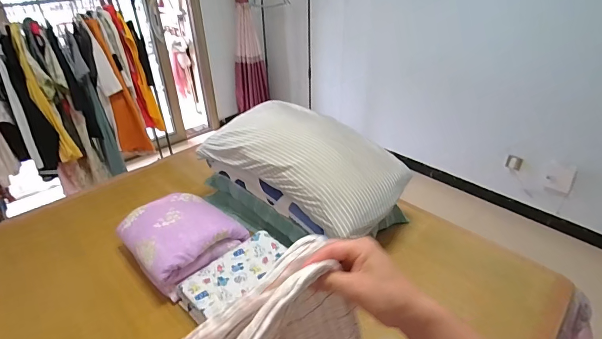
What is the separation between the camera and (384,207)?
3.731 ft

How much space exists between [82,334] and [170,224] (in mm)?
366

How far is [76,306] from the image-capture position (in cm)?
102.9

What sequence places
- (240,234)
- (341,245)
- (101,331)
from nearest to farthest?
(341,245)
(101,331)
(240,234)

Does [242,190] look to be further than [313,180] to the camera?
Yes

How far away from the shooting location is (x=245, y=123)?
4.280ft

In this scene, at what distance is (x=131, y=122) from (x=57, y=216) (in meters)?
0.712

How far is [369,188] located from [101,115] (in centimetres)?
156.9

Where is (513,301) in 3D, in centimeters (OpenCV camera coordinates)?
(64.2, 39.9, 102.2)

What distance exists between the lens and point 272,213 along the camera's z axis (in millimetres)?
1257

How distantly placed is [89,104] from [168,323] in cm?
135.8

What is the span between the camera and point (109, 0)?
7.485 feet

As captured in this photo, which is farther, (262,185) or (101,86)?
(101,86)

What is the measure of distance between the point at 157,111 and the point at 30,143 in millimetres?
633

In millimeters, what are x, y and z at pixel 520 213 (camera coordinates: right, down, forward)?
(1464, 293, 2249)

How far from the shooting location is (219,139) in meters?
1.280

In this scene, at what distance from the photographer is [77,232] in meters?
1.384

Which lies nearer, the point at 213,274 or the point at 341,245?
the point at 341,245

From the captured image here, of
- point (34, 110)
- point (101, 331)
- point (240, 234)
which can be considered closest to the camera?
point (101, 331)

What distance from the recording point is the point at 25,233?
4.269 ft

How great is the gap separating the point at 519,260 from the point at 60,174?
2.120 m

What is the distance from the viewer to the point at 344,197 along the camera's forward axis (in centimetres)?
104.7

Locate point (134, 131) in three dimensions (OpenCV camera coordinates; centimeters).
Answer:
(-95.2, -21.9, 198.6)
